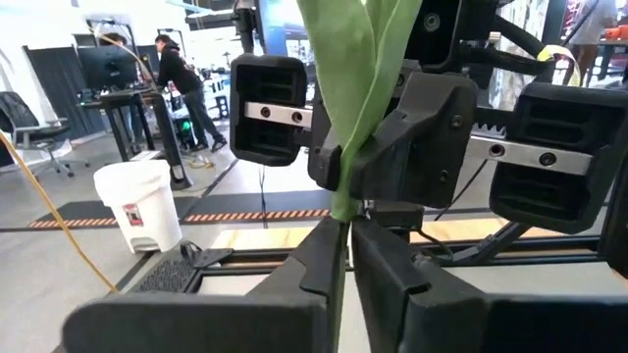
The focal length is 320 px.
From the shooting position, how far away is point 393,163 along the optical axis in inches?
4.33

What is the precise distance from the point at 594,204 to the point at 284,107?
0.15 metres

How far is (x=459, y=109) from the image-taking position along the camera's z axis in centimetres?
13.0

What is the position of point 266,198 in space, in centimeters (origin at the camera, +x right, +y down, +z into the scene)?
(-44.6, 16.8, 282.8)

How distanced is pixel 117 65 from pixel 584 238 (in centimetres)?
418.5

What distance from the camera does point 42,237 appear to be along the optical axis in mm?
2538

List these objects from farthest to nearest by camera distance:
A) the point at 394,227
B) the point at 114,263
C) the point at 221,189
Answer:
the point at 221,189, the point at 114,263, the point at 394,227

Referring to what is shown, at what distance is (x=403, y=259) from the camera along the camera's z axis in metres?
0.07

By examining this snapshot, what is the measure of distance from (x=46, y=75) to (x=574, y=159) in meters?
5.68

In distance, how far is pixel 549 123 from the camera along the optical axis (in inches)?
5.43

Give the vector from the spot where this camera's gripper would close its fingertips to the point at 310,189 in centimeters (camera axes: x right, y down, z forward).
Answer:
(-6.6, 7.3, 279.0)

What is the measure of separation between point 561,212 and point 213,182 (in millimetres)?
3349

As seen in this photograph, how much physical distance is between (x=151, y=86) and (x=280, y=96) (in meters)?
3.93

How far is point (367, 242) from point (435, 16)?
129mm

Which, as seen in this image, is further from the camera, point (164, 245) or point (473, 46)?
point (164, 245)

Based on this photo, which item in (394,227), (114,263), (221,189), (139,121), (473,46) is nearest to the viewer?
(473,46)

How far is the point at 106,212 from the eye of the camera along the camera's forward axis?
285.4cm

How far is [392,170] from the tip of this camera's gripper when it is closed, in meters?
0.03

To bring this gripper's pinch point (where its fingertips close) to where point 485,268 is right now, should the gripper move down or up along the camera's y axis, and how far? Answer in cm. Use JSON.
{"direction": "down", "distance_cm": 13.0}

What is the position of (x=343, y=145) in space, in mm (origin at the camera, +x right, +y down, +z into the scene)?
(8, -10, 96)

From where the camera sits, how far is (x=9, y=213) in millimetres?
3026

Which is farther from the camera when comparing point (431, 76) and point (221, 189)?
point (221, 189)

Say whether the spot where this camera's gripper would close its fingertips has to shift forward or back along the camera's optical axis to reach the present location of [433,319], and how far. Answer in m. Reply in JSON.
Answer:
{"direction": "back", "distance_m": 0.060}

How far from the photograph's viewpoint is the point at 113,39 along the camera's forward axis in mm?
3630

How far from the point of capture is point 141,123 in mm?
3800

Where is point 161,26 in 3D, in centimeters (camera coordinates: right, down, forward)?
(-236.3, -232.6, 479.7)
